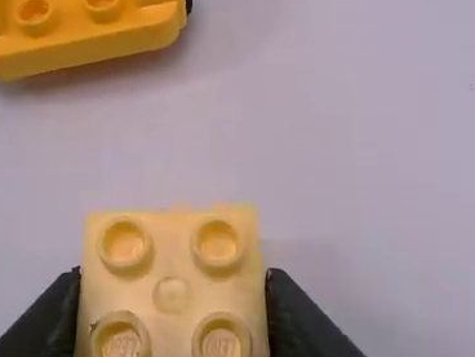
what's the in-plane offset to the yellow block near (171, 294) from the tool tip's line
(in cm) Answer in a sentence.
Move 0.1 cm left and 0.7 cm up.
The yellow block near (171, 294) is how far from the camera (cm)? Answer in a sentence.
The camera is 8.6 cm from the yellow block near (171, 294).
